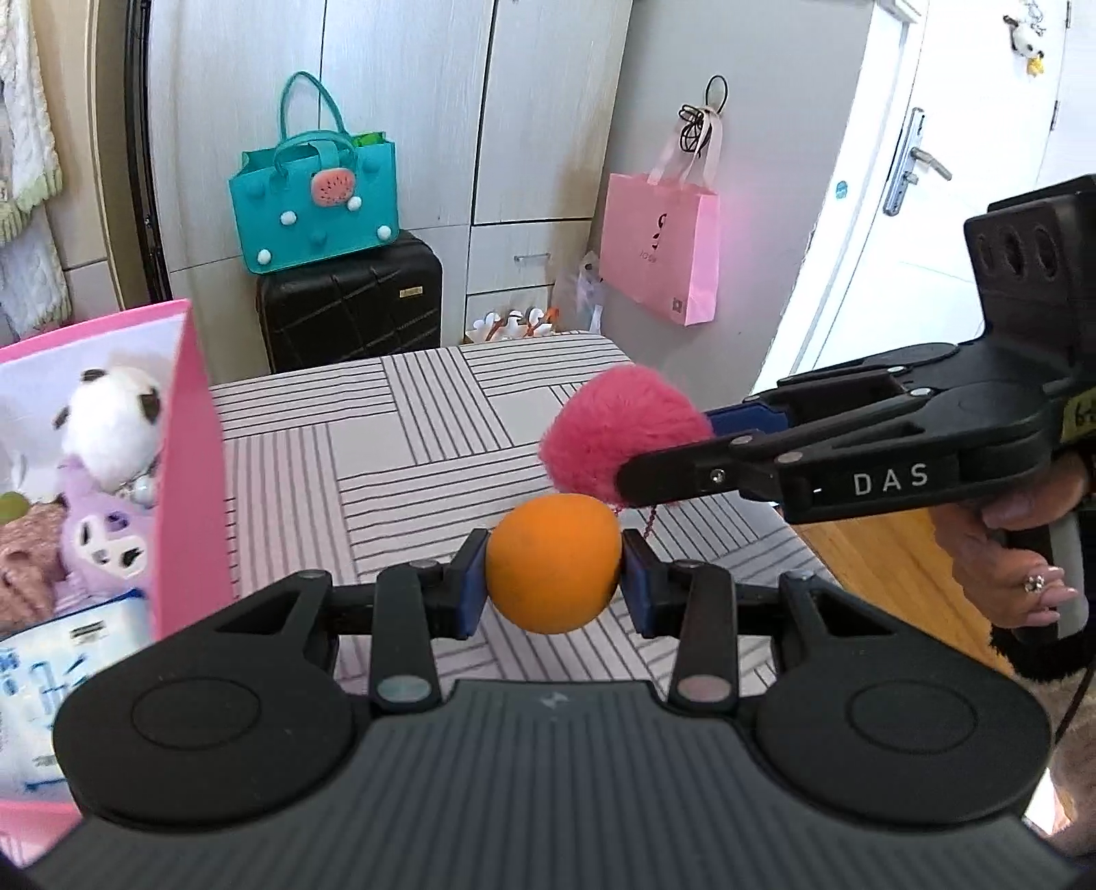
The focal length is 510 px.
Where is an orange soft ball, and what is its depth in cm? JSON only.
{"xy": [553, 563], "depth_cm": 12.8}
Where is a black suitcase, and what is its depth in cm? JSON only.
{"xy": [353, 309], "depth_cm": 87.5}
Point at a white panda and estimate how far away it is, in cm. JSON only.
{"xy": [114, 422], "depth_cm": 21.1}
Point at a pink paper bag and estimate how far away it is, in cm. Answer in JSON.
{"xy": [662, 244], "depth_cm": 97.2}
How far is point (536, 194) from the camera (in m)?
1.17
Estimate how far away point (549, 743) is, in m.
0.05
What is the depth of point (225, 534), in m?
0.26
